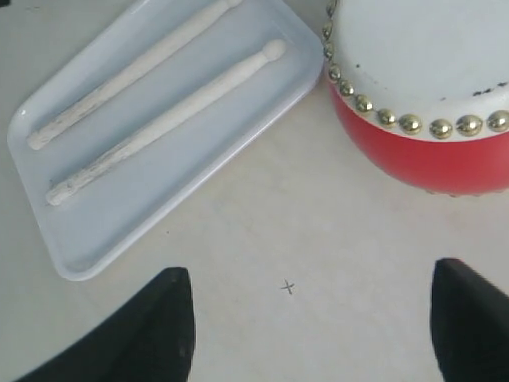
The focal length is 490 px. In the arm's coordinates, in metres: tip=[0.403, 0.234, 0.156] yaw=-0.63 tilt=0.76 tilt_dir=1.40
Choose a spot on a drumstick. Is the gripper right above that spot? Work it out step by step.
Drumstick: pixel (212, 12)
Going straight down, the gripper lands at: (420, 313)
Gap right in the image ≈ -0.154 m
Gap up in the image ≈ 0.233 m
Image right, in the arm's axes = (cos(yaw), sin(yaw)) = (cos(-0.63), sin(-0.63)) = (0.808, -0.589)
Image up, in the arm's axes = (-sin(yaw), cos(yaw)) = (0.589, 0.808)
Move = gap right × image right + gap up × image up = -0.154 × (0.808, -0.589) + 0.233 × (0.589, 0.808) = (0.013, 0.279) m
Goal = tip + move = (0.403, 0.234) + (0.013, 0.279) = (0.416, 0.513) m
Distance to move = √(0.013² + 0.279²) = 0.279 m
Lined up (within 0.02 m)? 0.279 ≥ 0.02, so no
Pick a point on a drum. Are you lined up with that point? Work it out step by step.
Drum: pixel (470, 51)
Going straight down, the gripper lands at: (420, 313)
Gap right in the image ≈ 0.041 m
Gap up in the image ≈ 0.102 m
Image right, in the arm's axes = (cos(yaw), sin(yaw)) = (cos(-0.63), sin(-0.63)) = (0.808, -0.589)
Image up, in the arm's axes = (-sin(yaw), cos(yaw)) = (0.589, 0.808)
Move = gap right × image right + gap up × image up = 0.041 × (0.808, -0.589) + 0.102 × (0.589, 0.808) = (0.093, 0.058) m
Goal = tip + move = (0.403, 0.234) + (0.093, 0.058) = (0.496, 0.292) m
Distance to move = √(0.093² + 0.058²) = 0.110 m
Lined up (within 0.02 m)? 0.110 ≥ 0.02, so no
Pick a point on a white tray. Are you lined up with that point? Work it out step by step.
White tray: pixel (86, 231)
Going straight down, the gripper lands at: (420, 313)
Gap right in the image ≈ -0.252 m
Gap up in the image ≈ 0.059 m
Image right, in the arm's axes = (cos(yaw), sin(yaw)) = (cos(-0.63), sin(-0.63)) = (0.808, -0.589)
Image up, in the arm's axes = (-sin(yaw), cos(yaw)) = (0.589, 0.808)
Move = gap right × image right + gap up × image up = -0.252 × (0.808, -0.589) + 0.059 × (0.589, 0.808) = (-0.169, 0.196) m
Goal = tip + move = (0.403, 0.234) + (-0.169, 0.196) = (0.234, 0.430) m
Distance to move = √((-0.169)² + 0.196²) = 0.259 m
Lined up (within 0.02 m)? 0.259 ≥ 0.02, so no
